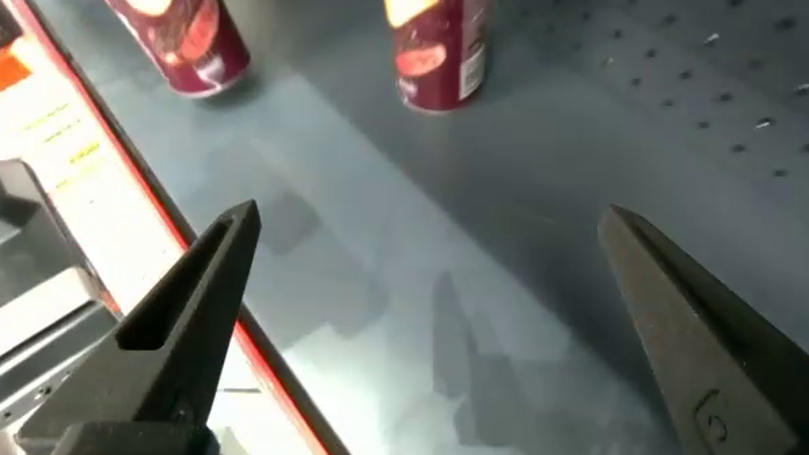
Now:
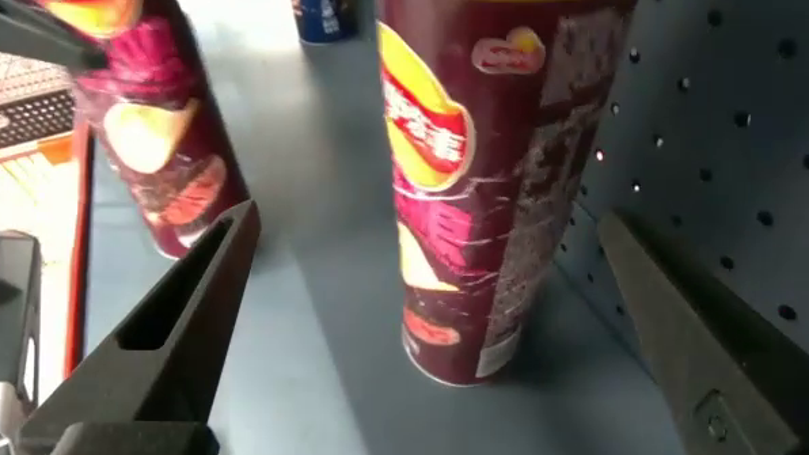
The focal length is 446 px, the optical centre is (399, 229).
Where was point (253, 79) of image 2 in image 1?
out of view
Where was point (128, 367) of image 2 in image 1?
on the gripper
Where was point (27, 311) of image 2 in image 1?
[55, 215]
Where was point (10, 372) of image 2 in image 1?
[73, 262]
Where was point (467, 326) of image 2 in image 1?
[449, 38]
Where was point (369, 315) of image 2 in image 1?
[366, 92]
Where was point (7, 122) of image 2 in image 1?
out of view
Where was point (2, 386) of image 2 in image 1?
[73, 271]
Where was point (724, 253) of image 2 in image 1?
out of view
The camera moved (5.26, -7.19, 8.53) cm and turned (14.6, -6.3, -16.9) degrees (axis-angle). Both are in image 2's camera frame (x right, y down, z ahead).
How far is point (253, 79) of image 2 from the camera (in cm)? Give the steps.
In image 1: out of view, so can't triangulate
Depth by eye ≈ 48.7 cm
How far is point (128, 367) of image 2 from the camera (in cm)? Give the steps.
In image 1: it moves with the camera, so can't triangulate
Depth by eye ≈ 7.1 cm
